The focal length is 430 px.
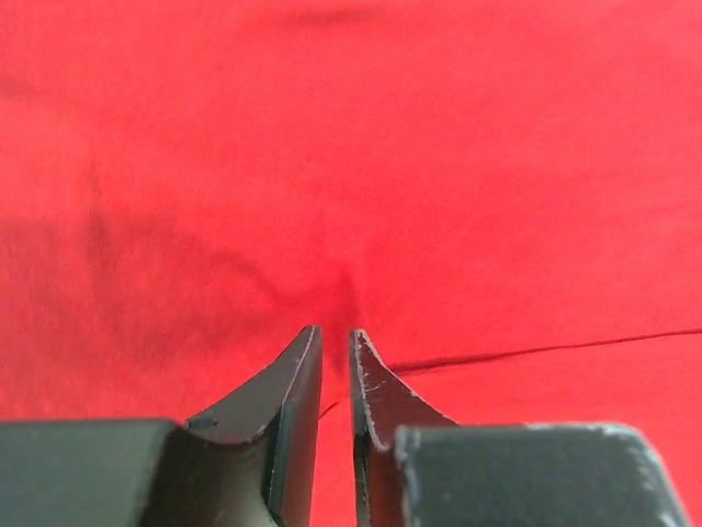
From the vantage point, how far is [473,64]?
213 mm

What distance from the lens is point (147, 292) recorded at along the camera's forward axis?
196 millimetres

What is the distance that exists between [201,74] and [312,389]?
15.1 centimetres

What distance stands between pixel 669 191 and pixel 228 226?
247 mm

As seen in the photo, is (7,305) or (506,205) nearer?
(7,305)

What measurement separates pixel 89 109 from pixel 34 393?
130mm

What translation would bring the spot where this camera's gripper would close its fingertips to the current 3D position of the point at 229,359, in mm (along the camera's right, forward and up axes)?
(-54, 59, -21)

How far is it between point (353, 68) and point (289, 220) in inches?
3.07

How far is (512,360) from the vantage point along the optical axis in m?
0.238

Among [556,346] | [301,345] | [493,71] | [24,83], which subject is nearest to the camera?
[301,345]

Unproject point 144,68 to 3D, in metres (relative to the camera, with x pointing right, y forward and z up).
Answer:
(-0.093, 0.184, 0.086)

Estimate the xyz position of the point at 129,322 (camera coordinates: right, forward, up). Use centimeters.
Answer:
(-10.5, 19.6, -2.5)

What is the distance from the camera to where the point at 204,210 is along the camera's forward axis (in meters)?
0.197

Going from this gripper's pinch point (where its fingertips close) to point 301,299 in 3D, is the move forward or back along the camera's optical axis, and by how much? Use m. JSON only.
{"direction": "forward", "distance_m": 0.063}

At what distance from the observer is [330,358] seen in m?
0.217

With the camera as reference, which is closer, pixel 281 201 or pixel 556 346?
pixel 281 201

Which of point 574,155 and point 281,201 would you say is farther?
point 574,155

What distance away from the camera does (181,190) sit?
0.636ft

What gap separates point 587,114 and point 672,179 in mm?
68

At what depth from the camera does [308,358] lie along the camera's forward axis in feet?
0.368

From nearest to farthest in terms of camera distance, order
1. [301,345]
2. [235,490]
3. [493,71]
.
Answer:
[235,490] < [301,345] < [493,71]

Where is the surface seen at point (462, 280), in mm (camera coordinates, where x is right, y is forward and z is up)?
(55, 227, -7)

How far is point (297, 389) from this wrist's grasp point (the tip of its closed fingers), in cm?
5.6

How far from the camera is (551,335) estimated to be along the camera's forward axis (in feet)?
0.798

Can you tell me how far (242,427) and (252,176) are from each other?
15.0 cm

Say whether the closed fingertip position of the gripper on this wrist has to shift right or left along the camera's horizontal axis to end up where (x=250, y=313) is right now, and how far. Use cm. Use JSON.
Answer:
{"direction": "left", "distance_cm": 4.4}

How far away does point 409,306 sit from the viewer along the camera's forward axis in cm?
22.3
